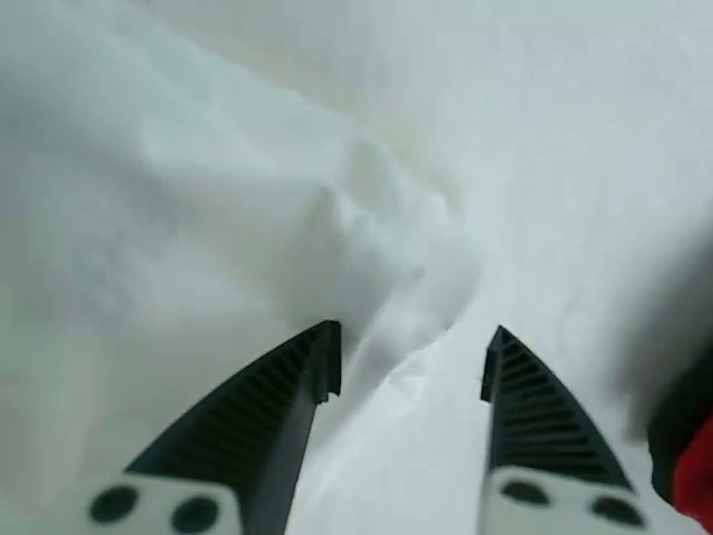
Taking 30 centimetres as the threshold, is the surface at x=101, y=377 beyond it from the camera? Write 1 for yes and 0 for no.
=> 0
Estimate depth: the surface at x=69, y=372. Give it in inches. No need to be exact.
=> Approximately 6 inches.
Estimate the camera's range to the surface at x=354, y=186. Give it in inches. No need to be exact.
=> Approximately 6 inches.
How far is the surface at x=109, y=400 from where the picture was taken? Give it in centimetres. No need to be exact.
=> Approximately 17 centimetres.
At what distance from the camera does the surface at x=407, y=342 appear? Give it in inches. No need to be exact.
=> Approximately 6 inches.
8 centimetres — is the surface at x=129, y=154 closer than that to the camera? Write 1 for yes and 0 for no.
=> 0
